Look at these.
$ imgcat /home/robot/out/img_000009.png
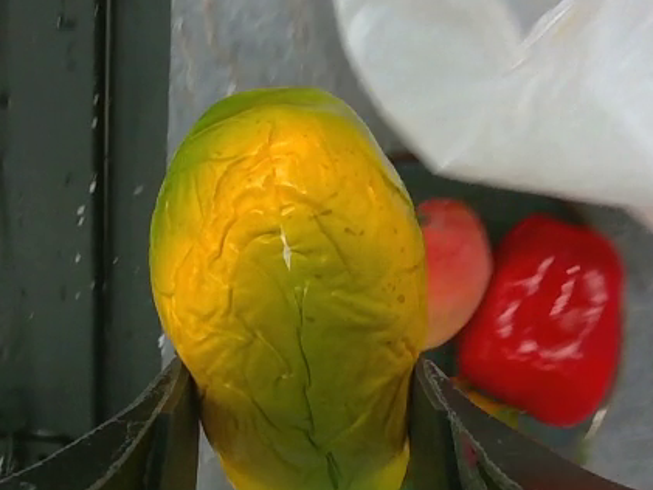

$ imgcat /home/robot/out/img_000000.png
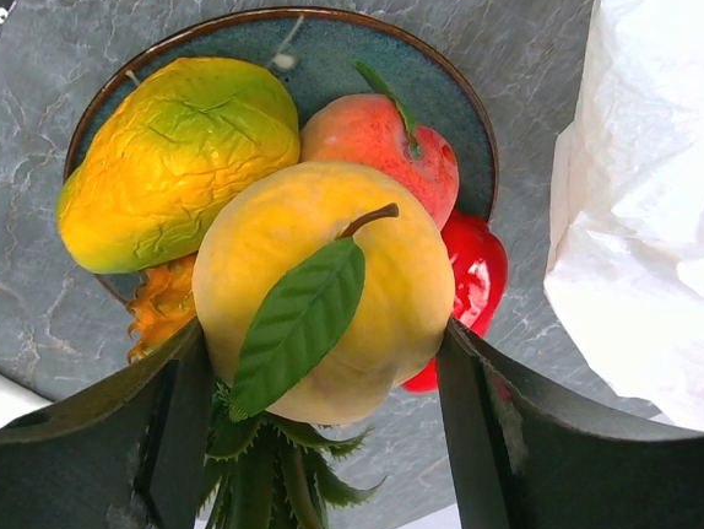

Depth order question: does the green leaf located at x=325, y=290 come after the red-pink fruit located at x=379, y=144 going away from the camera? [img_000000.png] No
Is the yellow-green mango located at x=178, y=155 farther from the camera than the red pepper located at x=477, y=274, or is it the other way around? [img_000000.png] red pepper
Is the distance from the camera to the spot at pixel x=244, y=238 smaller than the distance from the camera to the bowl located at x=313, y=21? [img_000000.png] Yes
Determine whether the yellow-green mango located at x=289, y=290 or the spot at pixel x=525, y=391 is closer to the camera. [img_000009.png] yellow-green mango located at x=289, y=290
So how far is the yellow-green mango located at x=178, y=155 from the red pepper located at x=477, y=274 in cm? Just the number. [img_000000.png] 13.7
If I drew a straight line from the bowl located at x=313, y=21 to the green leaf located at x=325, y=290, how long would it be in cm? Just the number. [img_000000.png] 11.6
